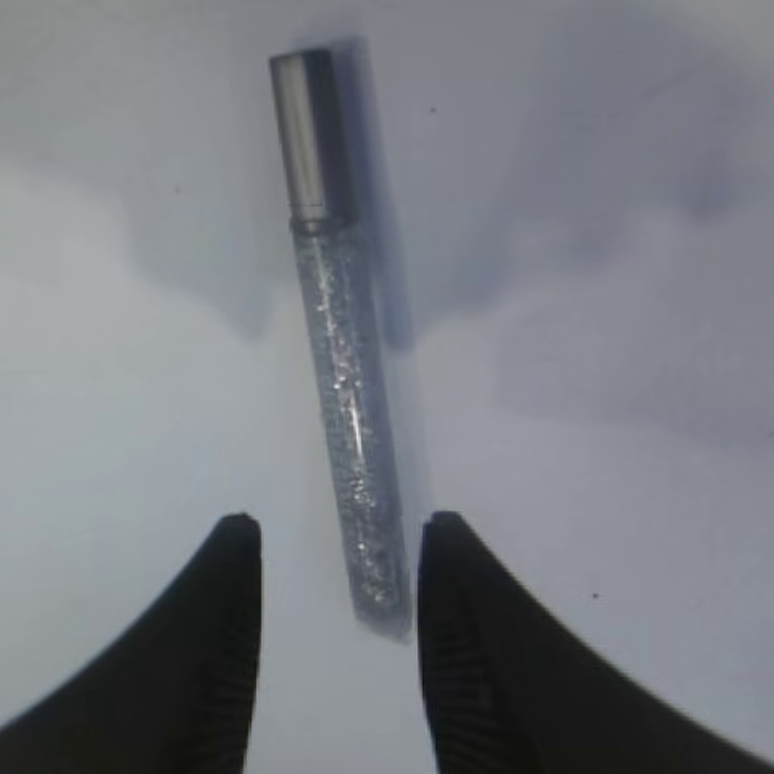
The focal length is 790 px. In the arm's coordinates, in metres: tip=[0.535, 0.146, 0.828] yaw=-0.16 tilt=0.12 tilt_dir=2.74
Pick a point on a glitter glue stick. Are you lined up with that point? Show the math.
Glitter glue stick: pixel (339, 353)
Spot straight below the gripper: (363, 430)
Offset right in the picture ~ -0.006 m
Offset up in the picture ~ 0.016 m
Picture right, in the arm's axes = (cos(yaw), sin(yaw)) = (cos(-0.16), sin(-0.16)) = (0.987, -0.159)
Picture up, in the arm's axes = (-sin(yaw), cos(yaw)) = (0.159, 0.987)
Move = offset right * picture right + offset up * picture up = -0.006 * (0.987, -0.159) + 0.016 * (0.159, 0.987) = (-0.003, 0.017) m
New position = tip + move = (0.535, 0.146) + (-0.003, 0.017) = (0.532, 0.163) m
Length of the move = sqrt((-0.003)**2 + 0.017**2) = 0.017 m
Lined up (within 0.02 m)? 0.017 < 0.02, so yes
